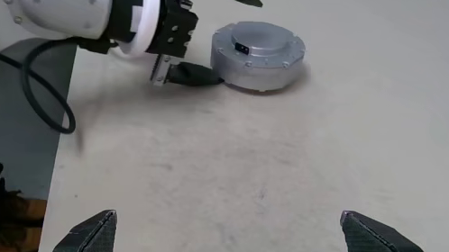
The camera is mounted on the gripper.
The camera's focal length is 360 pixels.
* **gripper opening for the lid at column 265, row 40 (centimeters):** 8.9
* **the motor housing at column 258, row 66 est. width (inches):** 3.5
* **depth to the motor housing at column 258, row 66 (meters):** 0.327
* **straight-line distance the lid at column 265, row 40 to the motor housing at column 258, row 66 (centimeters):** 3.7
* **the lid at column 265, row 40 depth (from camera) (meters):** 0.345
